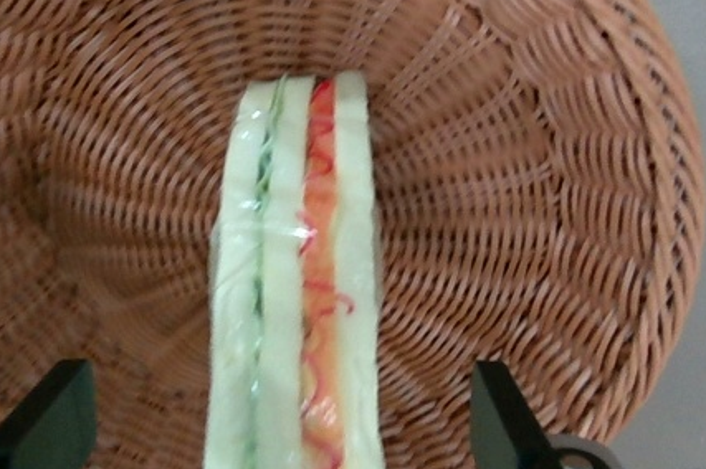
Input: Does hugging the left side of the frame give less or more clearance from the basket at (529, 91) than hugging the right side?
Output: More
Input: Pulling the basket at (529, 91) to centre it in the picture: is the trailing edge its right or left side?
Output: Right
